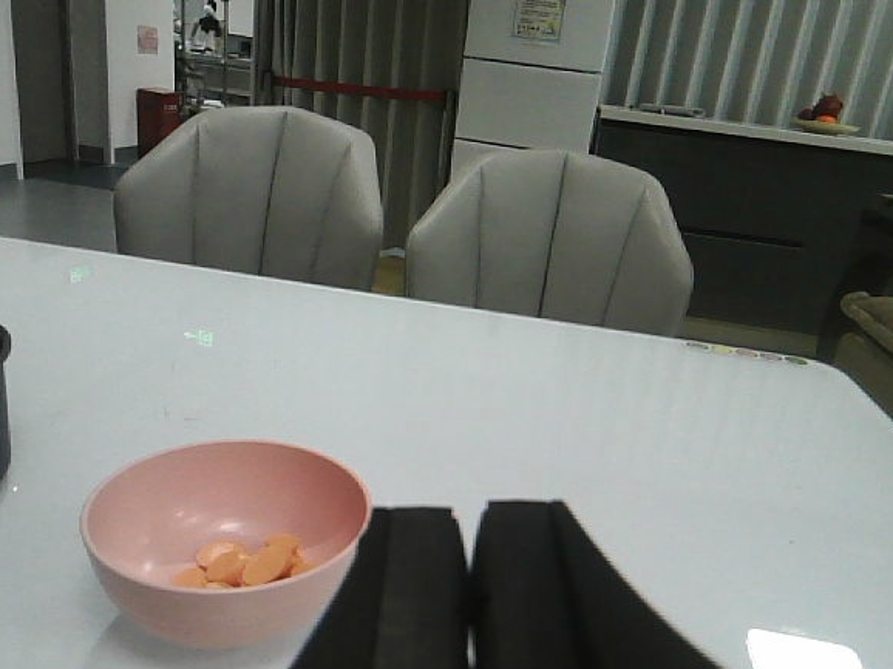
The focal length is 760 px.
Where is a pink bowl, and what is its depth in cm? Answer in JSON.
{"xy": [179, 501], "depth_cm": 41.0}
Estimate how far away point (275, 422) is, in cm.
58.5
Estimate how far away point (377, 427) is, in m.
0.60
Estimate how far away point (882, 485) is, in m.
0.60
